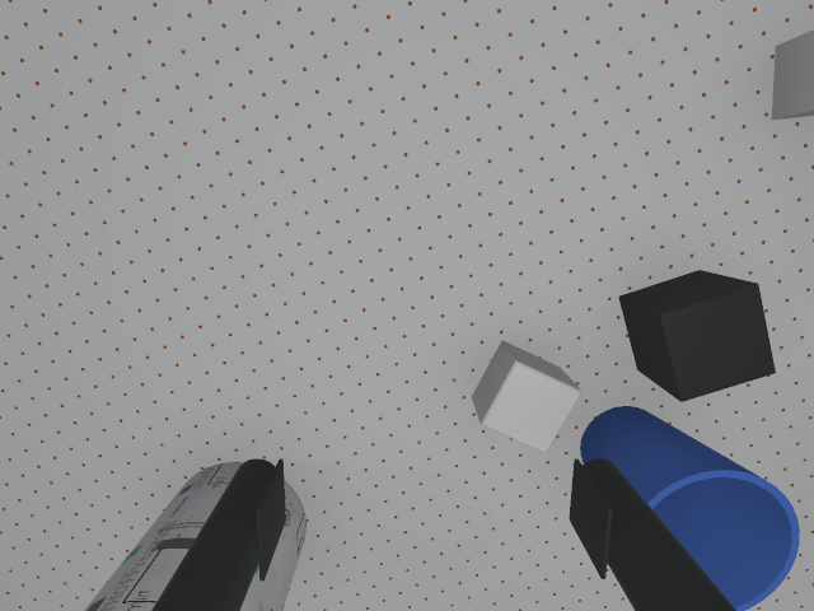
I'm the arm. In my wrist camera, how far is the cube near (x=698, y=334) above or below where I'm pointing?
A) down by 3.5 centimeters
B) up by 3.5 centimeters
B)
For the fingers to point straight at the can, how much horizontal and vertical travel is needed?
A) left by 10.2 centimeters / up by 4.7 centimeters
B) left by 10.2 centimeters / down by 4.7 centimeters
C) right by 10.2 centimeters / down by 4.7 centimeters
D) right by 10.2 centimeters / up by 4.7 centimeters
B)
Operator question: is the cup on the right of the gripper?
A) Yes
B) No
A)
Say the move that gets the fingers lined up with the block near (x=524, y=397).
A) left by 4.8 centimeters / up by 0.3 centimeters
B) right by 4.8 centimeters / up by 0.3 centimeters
B)
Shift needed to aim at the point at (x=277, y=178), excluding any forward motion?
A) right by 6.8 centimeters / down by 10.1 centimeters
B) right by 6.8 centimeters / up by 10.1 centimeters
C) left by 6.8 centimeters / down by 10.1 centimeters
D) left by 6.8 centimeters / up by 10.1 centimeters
D)
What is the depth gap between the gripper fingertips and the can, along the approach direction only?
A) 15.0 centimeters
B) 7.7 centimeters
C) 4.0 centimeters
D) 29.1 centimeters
C)
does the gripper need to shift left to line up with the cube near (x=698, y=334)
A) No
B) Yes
A)
